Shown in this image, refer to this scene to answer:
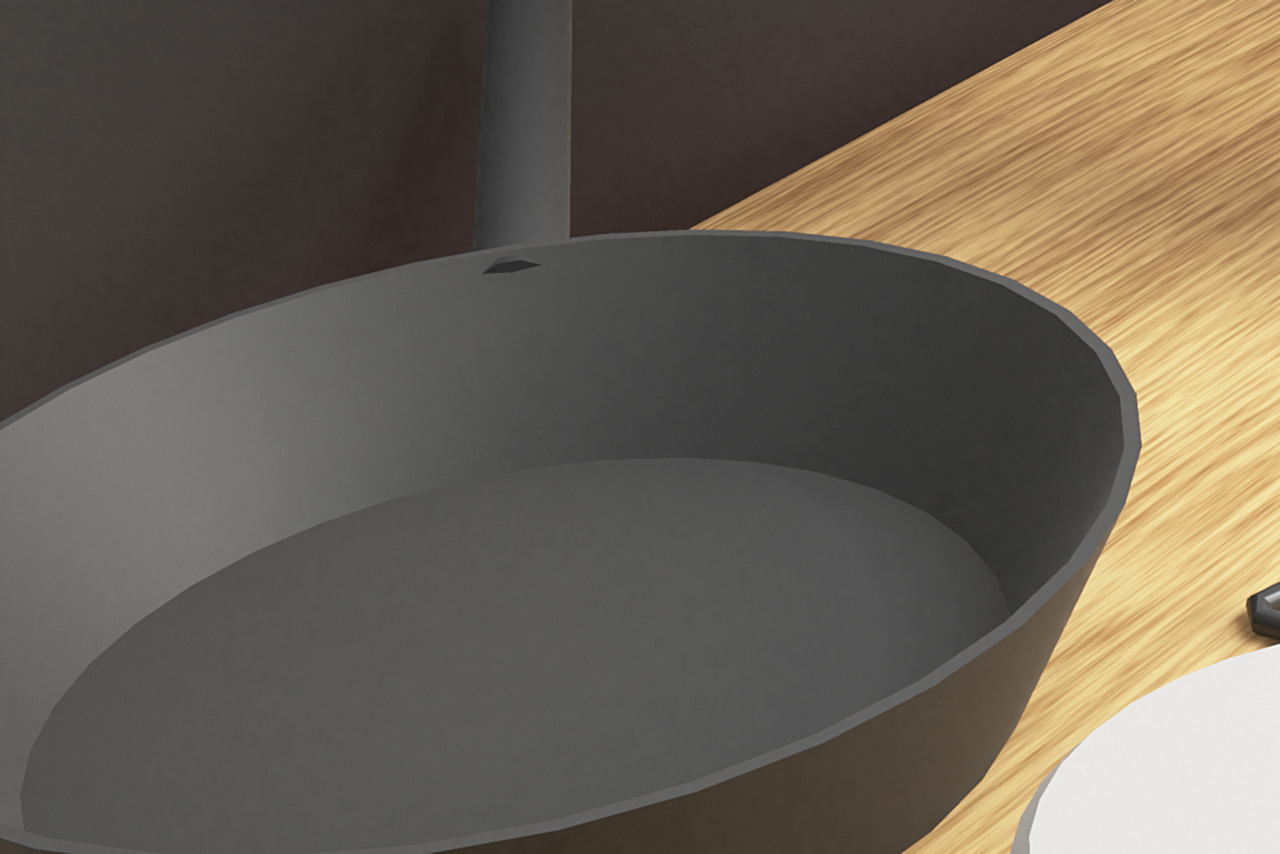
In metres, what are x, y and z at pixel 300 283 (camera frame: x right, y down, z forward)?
(-0.090, -0.038, 0.794)

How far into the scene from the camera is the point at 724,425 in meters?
0.631

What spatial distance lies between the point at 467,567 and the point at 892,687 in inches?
4.26

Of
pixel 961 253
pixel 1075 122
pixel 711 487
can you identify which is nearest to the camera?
pixel 711 487

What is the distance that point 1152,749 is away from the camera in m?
0.265

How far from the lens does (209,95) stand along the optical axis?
76.1 centimetres

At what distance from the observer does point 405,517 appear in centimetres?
63.2

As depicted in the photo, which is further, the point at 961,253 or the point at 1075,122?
the point at 1075,122

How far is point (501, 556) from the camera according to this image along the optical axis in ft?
1.993

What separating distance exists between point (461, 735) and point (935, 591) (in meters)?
0.094

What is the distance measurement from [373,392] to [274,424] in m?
0.023

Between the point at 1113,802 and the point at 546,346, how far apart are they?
1.293ft

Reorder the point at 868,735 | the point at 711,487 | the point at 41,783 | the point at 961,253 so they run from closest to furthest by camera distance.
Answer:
the point at 868,735, the point at 41,783, the point at 711,487, the point at 961,253

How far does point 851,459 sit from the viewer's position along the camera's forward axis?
612 mm

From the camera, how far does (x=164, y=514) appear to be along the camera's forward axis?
24.43 inches

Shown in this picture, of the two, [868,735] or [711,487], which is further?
[711,487]

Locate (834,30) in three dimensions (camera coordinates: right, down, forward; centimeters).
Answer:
(6.0, -12.3, 92.7)

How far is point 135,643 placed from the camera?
600 millimetres

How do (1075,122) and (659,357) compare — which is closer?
(659,357)

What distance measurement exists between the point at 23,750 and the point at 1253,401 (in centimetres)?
25.9

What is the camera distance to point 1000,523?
0.569 metres

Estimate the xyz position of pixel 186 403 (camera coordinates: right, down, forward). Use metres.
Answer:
(-0.095, -0.005, 0.630)

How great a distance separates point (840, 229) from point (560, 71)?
0.083m
